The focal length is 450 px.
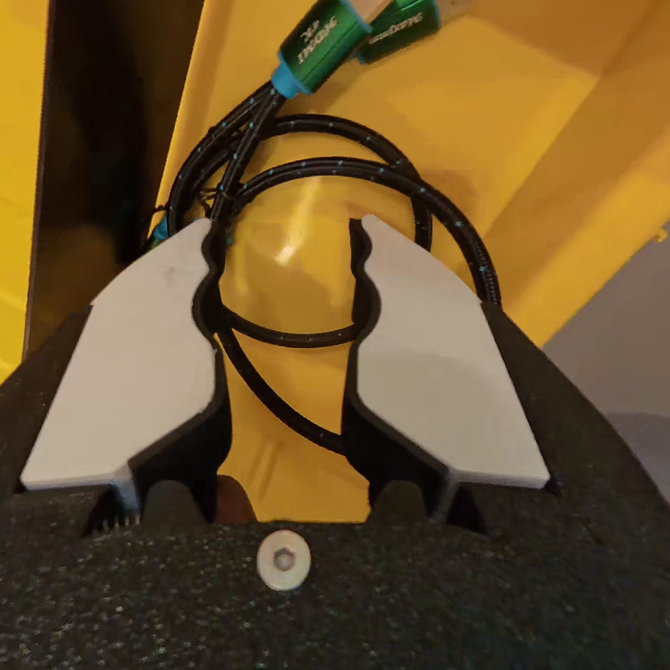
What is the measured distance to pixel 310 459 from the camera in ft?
0.642

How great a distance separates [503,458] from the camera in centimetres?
7.1

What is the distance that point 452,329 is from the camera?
3.55 inches

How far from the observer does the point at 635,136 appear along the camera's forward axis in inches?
4.39

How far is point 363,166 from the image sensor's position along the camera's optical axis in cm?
13.7

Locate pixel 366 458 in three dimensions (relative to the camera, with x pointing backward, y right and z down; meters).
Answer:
(-0.079, 0.004, 0.019)

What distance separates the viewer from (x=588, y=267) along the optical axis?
0.413 ft

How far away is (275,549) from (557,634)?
0.029 metres

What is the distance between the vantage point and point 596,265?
0.125 m

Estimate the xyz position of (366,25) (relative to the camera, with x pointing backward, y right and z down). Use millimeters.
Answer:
(-114, 9, -88)

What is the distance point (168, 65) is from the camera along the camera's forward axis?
0.132 m

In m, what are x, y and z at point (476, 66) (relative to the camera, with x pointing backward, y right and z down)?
(-0.138, 0.045, -0.089)

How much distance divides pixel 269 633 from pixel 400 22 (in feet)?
0.480

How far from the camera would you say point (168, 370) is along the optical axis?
0.253 ft
